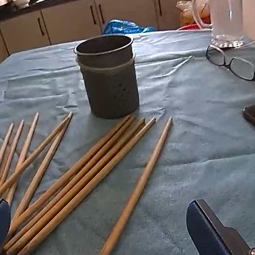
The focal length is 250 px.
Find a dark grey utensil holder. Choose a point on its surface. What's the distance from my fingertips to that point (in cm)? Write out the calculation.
Where the fingertips would meet: at (100, 201), depth ≈ 12.9 cm
Dark grey utensil holder: at (109, 82), depth ≈ 31.8 cm
Ahead = object depth − fingertip depth = 31.8 − 12.9 = 18.9 cm
Right of the fingertips ≈ 1.3 cm
Down from the fingertips ≈ -10.2 cm
Straight-line distance = √(ahead² + right² + down²) = √(18.9² + 1.3² + (-10.2)²) = 21.5 cm
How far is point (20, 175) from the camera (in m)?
0.298
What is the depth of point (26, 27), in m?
1.579
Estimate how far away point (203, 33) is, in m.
0.588
